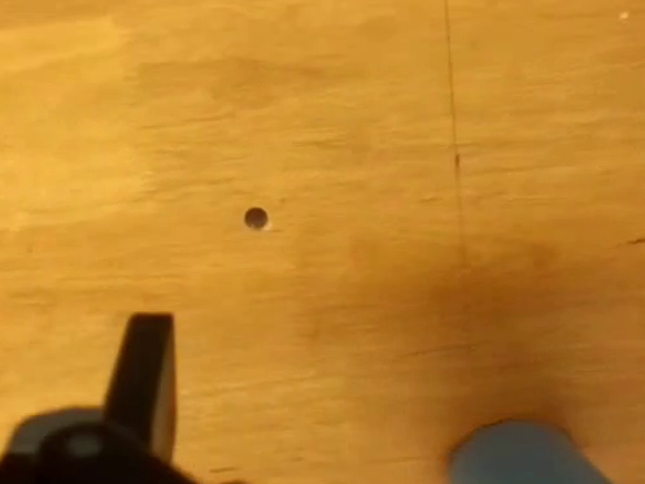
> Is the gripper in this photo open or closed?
The gripper looks open, with a wide gap between its black finger and the blue-grey part.
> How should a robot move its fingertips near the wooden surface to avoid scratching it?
Slowly, with very light contact.
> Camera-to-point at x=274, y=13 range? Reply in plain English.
Roughly 13.9 inches.
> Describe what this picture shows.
A close view of a light brown wooden surface with a small dark round spot and a thin dark line, with a black gripper finger at the lower left and a rounded blue-grey shape at the bottom right.
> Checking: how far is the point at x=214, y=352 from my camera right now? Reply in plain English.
Looks like 15.3 inches.
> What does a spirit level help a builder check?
It shows whether a surface is perfectly horizontal or vertical.
